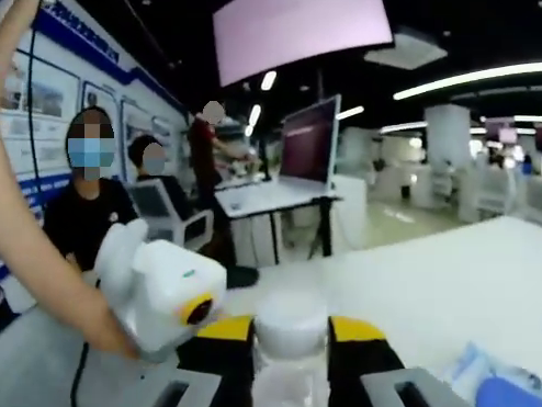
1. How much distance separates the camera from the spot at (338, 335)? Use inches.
3.3 inches
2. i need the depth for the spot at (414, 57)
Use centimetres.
230.7 centimetres
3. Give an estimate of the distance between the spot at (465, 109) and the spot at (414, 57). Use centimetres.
257.1 centimetres
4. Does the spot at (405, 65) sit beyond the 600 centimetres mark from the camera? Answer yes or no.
no
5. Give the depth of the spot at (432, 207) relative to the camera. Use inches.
135.0 inches
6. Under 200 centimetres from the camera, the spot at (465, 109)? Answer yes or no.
no
